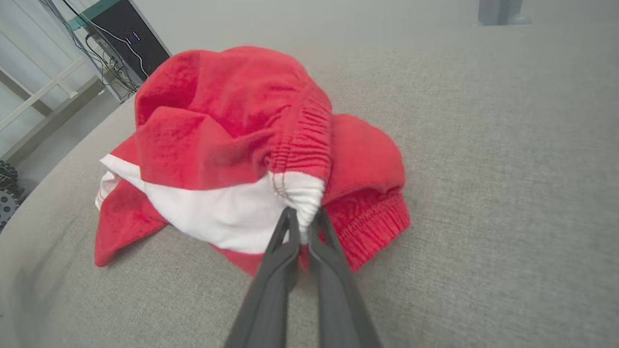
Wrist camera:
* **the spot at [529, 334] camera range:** 3.9 inches
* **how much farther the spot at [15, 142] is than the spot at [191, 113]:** 54.5 inches
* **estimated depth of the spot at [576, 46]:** 7.9 inches
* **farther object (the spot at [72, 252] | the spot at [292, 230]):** the spot at [72, 252]
